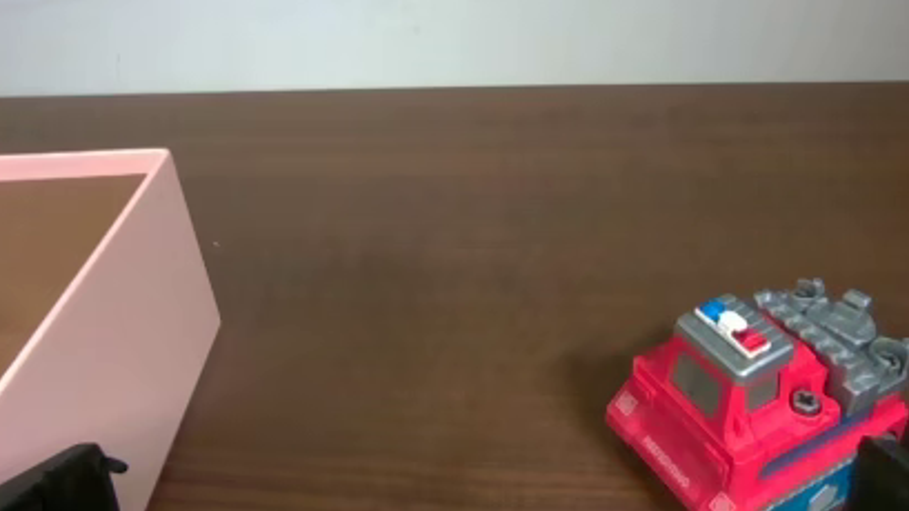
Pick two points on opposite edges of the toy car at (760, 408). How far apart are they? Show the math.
Real span ≈ 10.3 cm
Opposite edges: (671, 489), (869, 311)
Span in pixels = √((869 − 671)² + (489 − 311)²) = 266 px
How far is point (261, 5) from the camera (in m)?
0.595
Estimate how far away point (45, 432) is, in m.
0.213
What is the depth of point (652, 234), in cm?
42.6
